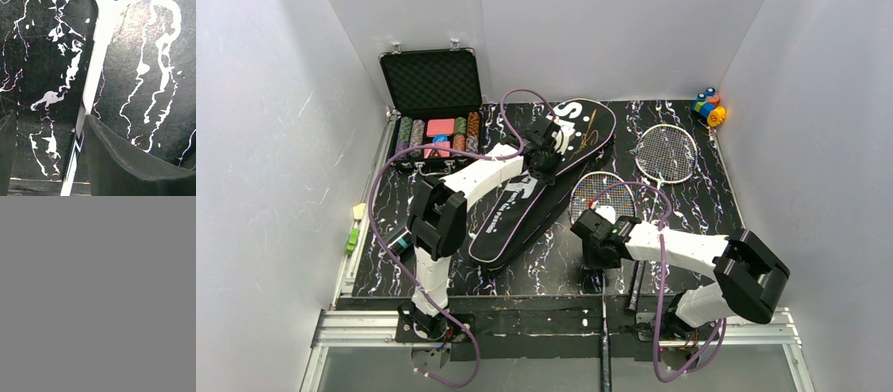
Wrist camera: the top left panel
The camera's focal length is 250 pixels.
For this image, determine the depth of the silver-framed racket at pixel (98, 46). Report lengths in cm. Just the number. 13.6
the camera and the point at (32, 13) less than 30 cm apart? Yes.
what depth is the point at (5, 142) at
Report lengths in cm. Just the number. 10.9
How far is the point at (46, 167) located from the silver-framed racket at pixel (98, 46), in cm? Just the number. 10.2
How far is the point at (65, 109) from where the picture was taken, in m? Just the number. 0.158
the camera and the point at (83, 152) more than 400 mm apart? No.
